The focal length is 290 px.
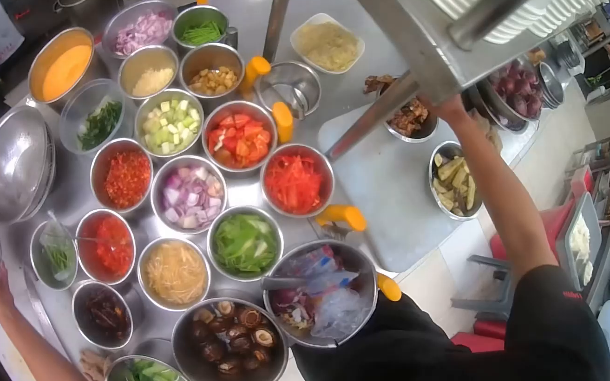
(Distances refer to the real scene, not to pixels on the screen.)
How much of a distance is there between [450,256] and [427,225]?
47.20 inches

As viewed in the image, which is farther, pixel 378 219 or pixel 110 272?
pixel 378 219

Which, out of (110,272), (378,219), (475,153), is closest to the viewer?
(475,153)

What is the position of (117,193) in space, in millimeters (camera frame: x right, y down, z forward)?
(-339, 10, 437)

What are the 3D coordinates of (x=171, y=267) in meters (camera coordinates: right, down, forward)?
(-0.218, 0.128, 0.419)

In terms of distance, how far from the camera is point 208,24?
0.536 meters

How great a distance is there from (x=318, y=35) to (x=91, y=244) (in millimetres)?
627

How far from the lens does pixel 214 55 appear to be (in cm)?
54.2

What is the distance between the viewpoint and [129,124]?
0.457 metres

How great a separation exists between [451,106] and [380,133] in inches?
8.27

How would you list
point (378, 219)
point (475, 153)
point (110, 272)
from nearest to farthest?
point (475, 153), point (110, 272), point (378, 219)

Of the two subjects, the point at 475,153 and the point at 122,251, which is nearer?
the point at 475,153

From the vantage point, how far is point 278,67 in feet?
1.551

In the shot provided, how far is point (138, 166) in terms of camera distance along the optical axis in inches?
18.19

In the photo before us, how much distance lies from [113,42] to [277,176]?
1.578 ft

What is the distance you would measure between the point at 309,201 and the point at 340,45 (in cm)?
34.1

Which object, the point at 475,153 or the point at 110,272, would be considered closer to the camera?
the point at 475,153

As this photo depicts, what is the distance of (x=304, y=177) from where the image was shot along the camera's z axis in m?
0.512

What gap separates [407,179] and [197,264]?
1.445 feet

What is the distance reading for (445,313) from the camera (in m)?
1.517

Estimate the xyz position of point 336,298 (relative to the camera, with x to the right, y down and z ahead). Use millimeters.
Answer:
(55, 191, 478)

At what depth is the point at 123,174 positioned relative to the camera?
44.8cm

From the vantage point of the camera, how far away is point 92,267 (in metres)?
0.409
